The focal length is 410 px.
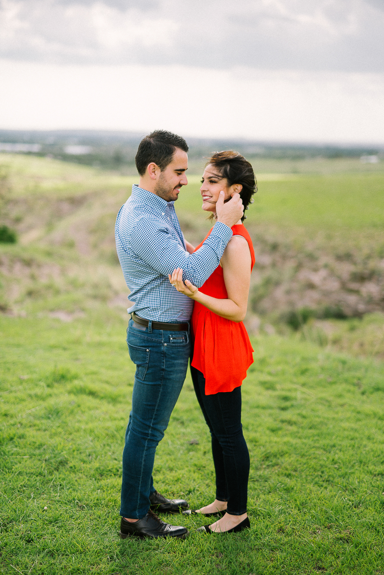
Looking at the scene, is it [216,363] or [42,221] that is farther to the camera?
[42,221]

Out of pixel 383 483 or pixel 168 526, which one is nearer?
pixel 168 526

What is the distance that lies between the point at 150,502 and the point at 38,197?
126 feet

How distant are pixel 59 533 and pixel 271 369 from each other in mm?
4252

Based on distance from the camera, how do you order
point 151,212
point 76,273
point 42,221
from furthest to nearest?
1. point 42,221
2. point 76,273
3. point 151,212

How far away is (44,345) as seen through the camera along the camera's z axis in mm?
7230

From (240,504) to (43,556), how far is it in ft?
4.79

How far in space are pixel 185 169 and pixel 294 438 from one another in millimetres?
3363

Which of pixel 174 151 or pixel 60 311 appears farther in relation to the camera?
pixel 60 311

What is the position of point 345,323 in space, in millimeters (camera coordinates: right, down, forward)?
(5505, 1302, 14625)

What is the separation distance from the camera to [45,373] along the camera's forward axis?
18.7ft

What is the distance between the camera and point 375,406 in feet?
17.8

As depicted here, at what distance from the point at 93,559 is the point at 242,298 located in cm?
211

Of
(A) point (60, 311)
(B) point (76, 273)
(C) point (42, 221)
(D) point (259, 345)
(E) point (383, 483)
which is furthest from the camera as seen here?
(C) point (42, 221)

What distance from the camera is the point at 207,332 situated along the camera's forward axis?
2893 mm

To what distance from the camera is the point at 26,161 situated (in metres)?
46.2

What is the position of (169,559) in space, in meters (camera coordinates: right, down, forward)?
(-0.16, 1.92, 2.87)

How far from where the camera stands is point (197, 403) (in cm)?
548

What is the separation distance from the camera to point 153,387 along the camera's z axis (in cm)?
288

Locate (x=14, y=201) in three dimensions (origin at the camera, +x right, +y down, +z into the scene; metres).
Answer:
(-15.09, -7.36, 34.62)

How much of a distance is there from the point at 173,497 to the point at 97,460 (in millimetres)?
855

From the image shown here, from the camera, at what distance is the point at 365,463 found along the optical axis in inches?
164

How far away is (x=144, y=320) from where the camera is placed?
2.88 metres
